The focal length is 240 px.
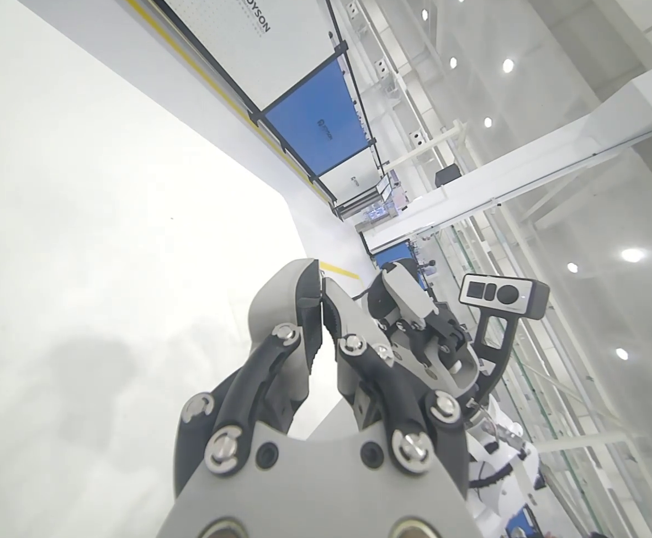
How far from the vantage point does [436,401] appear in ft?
0.23

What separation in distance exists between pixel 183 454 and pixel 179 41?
1.90m

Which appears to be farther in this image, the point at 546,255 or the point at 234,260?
the point at 546,255

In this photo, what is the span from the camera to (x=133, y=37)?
992 millimetres

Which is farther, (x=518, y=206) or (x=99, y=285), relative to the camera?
(x=518, y=206)

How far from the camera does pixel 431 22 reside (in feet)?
11.56

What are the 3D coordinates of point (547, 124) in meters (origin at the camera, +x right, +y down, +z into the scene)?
(2.545, -1.676, 2.915)

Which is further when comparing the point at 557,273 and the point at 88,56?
the point at 557,273

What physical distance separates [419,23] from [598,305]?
14.649ft

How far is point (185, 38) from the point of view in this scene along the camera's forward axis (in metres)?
1.27

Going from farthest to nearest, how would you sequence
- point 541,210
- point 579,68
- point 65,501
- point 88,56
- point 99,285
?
point 541,210, point 579,68, point 88,56, point 99,285, point 65,501

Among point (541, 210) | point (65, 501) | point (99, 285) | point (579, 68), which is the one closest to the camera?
point (65, 501)

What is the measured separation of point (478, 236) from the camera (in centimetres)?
358.6

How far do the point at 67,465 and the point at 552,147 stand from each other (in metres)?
3.55

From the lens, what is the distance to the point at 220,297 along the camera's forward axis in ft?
1.13

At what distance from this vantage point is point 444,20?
3.37 meters

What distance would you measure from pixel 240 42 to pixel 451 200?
2433mm

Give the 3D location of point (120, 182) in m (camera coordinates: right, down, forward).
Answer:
(-0.229, -0.096, 0.262)

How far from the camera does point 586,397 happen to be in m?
3.02

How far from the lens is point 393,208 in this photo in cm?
298.2

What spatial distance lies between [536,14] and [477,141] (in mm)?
1278

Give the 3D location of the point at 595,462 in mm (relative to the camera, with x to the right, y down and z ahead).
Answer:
(3318, 2378, 3213)

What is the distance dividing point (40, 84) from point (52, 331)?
234mm
